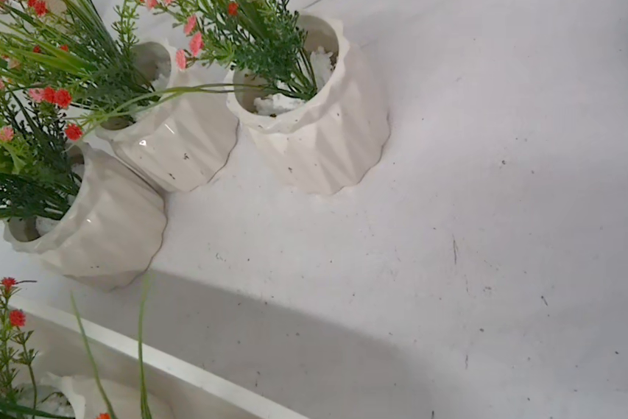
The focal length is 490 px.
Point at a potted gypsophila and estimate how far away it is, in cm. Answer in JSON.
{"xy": [305, 100], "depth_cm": 29.8}
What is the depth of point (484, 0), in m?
0.355
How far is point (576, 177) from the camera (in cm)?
27.6
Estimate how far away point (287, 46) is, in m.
0.281
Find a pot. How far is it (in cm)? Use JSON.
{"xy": [319, 146], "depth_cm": 29.9}
